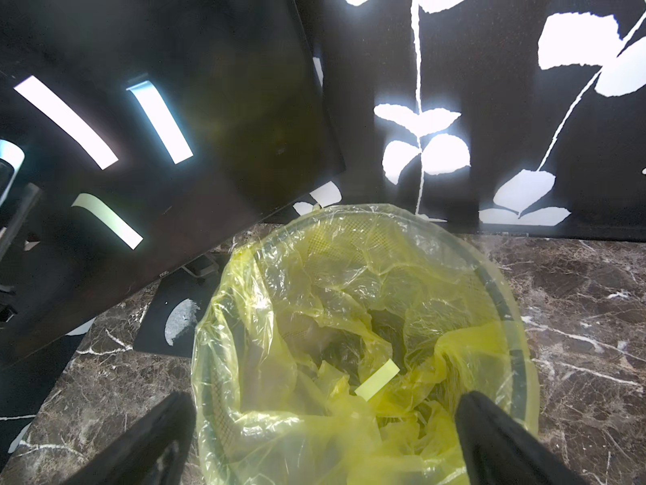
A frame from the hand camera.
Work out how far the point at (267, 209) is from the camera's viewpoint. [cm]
38.8
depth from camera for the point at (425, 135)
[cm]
43.0
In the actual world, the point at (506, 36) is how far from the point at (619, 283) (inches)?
15.2
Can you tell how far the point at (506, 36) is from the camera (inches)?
12.2
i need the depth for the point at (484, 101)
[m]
0.369
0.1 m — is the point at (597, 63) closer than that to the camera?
No.
